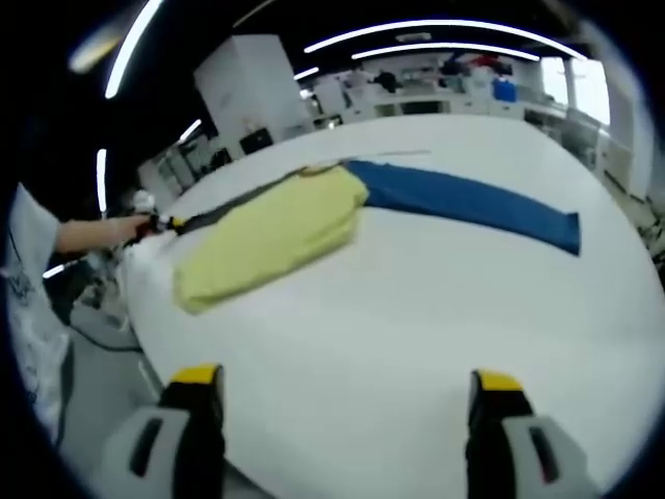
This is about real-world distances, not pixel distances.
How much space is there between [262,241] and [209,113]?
140.66 inches

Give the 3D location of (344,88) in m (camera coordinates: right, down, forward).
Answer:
(0.014, -2.066, 1.877)

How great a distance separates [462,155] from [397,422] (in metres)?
0.46

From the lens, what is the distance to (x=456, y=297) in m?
0.16

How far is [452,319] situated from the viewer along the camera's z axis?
0.15 metres

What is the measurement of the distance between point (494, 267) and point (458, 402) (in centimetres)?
12.5

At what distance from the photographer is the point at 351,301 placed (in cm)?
19.4

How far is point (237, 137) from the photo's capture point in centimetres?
248.2

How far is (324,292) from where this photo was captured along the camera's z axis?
0.21 m

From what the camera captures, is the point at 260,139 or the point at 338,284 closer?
the point at 338,284

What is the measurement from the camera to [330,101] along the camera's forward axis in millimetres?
1950

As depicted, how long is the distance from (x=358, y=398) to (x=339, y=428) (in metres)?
0.03

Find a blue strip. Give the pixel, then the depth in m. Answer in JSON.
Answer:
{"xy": [468, 200], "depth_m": 0.244}

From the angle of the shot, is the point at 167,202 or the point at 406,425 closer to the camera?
the point at 406,425

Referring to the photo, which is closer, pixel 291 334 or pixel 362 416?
pixel 362 416

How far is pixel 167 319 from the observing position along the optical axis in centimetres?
26.2

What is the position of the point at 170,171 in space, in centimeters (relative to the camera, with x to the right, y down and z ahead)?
(-474.2, -270.2, 416.4)

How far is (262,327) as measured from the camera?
0.660 ft
